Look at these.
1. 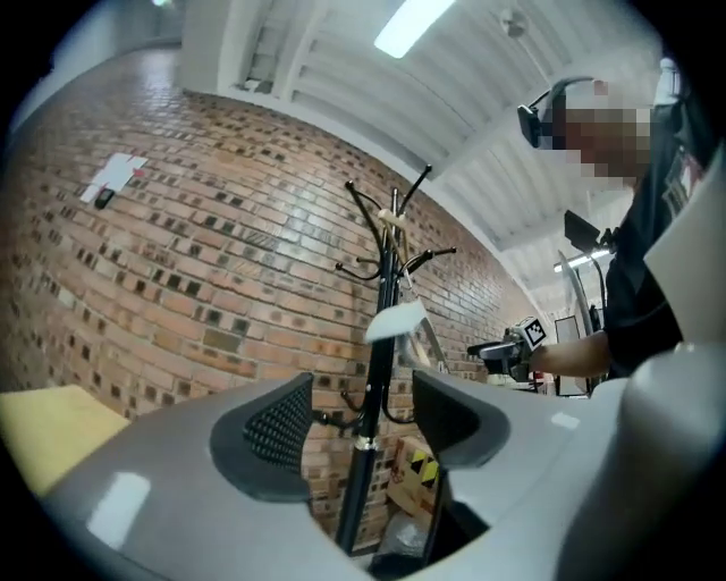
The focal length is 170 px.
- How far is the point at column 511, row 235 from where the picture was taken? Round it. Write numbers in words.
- One hundred ninety-three centimetres.
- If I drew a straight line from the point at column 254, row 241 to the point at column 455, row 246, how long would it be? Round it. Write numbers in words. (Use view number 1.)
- One hundred thirty-six centimetres.
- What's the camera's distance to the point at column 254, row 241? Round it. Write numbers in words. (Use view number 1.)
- Fifty-four centimetres.
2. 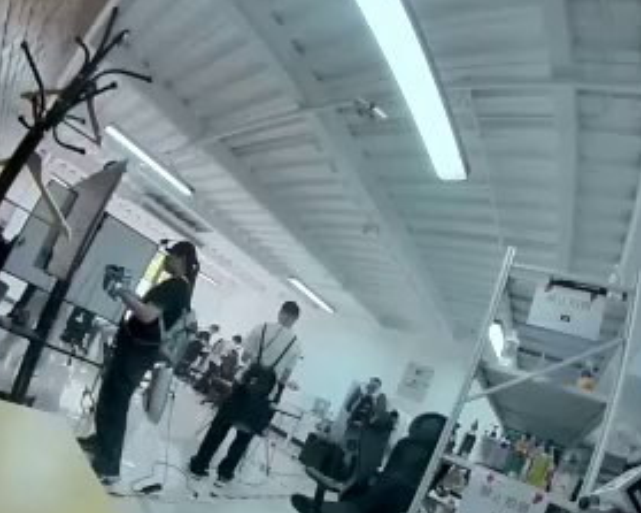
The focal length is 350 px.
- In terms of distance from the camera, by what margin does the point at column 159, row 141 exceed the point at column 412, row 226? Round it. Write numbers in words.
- Sixty-nine centimetres.
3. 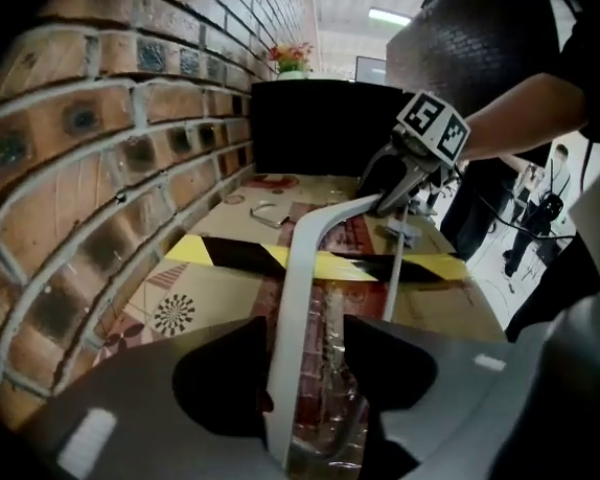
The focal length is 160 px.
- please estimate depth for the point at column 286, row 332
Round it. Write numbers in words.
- Nine centimetres.
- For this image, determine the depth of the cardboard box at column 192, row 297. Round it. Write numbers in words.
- Thirteen centimetres.
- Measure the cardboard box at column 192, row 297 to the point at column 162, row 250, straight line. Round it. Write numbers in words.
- Nine centimetres.
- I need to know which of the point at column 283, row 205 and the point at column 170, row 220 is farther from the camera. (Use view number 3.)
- The point at column 283, row 205.
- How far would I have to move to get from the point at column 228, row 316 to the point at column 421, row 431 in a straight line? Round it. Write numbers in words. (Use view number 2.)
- Four hundred twenty-eight centimetres.
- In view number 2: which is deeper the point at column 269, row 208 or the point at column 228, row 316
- The point at column 228, row 316.
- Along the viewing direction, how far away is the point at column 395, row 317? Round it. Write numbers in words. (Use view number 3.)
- Twelve centimetres.
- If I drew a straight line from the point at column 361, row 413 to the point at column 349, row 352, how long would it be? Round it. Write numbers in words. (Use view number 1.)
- Thirty centimetres.
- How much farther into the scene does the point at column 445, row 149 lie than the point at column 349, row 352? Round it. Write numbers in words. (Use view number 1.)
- Sixty-two centimetres.
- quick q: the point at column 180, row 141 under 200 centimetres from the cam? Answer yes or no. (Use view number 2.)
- No.
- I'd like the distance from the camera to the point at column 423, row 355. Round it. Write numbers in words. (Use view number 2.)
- Four hundred fifty-two centimetres.
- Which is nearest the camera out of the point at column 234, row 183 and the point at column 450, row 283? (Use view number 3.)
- The point at column 450, row 283.
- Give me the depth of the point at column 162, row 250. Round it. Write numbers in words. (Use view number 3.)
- Sixteen centimetres.
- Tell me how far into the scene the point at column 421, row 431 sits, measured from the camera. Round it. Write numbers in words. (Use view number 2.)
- One hundred thirty-nine centimetres.
